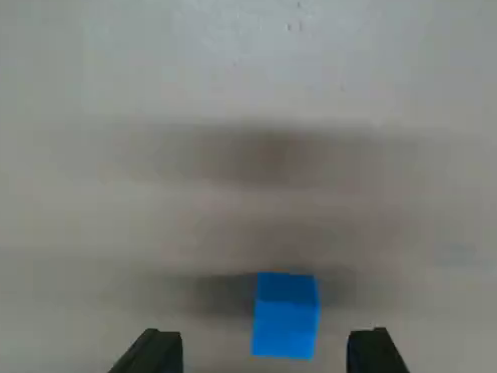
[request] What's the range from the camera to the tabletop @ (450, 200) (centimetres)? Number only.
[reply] 23.1
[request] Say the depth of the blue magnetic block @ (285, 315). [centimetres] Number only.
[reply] 20.8
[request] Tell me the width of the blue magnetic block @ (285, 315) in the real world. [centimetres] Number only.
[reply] 3.5
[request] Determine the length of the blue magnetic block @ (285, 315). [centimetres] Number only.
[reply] 5.0
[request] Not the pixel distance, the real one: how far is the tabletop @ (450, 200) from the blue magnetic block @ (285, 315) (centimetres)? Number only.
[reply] 11.9
